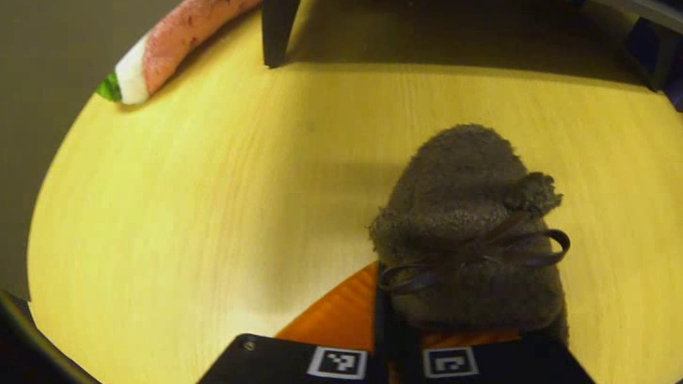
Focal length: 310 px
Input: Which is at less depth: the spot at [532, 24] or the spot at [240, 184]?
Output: the spot at [240, 184]
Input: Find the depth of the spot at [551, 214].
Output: 7.0 inches
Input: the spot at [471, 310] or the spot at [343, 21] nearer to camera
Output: the spot at [471, 310]
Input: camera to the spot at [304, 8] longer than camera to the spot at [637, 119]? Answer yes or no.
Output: yes
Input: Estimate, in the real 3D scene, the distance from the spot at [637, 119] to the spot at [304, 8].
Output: 16.9 inches
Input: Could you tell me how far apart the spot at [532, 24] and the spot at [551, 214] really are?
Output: 11.5 inches
